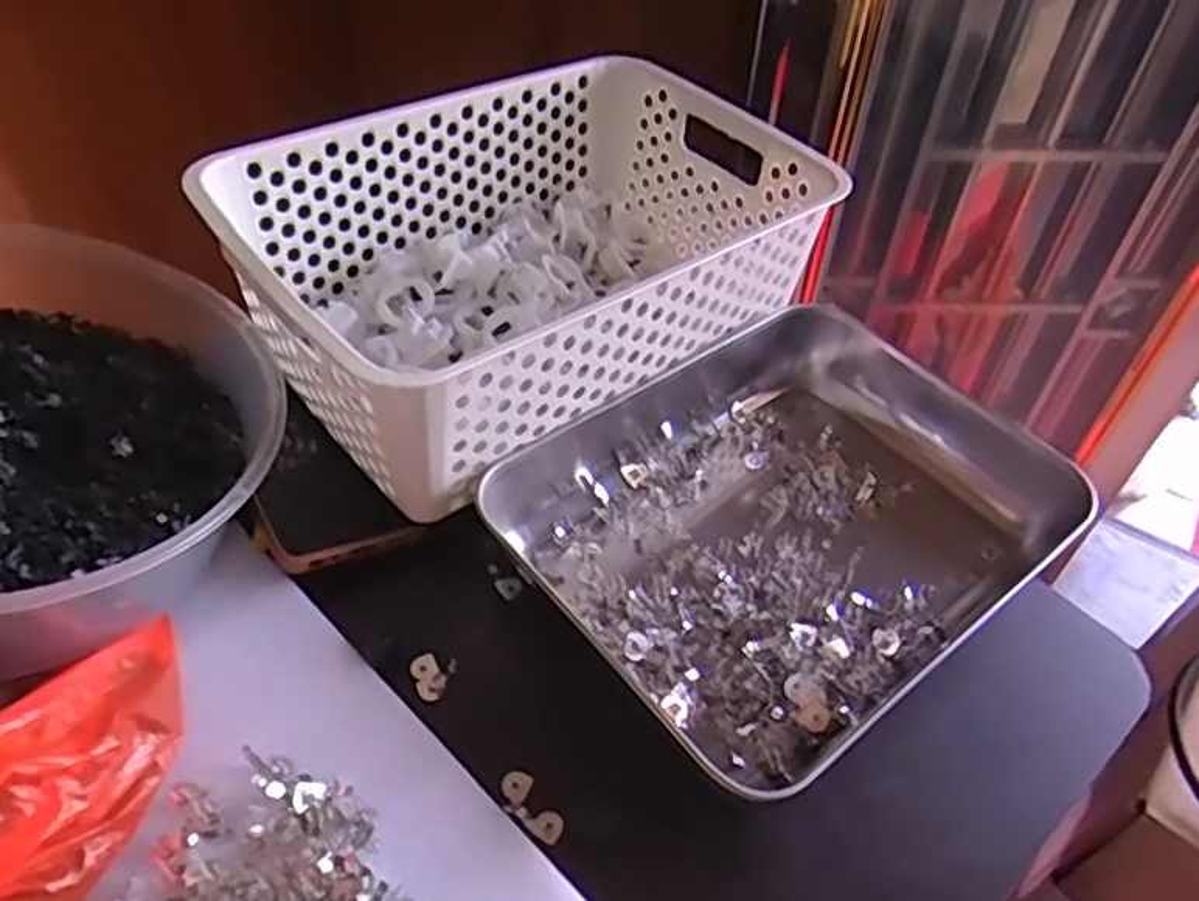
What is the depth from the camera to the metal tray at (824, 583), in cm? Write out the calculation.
Opposite edges: (678, 745), (1025, 430)
Actual size across the view ≈ 23.2 cm
Size in pixels = √((1025 - 678)² + (745 - 430)²) = 469 px
Focal length ≈ 890 px
Depth = focal length · actual size / size in pixels = 890 · 23.2 / 469 = 44.0 cm
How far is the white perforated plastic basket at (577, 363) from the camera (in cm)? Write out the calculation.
Opposite edges: (331, 438), (805, 144)
Actual size across the view ≈ 31.5 cm
Size in pixels = √((805 - 331)² + (438 - 144)²) = 558 px
Depth = focal length · actual size / size in pixels = 890 · 31.5 / 558 = 50.2 cm
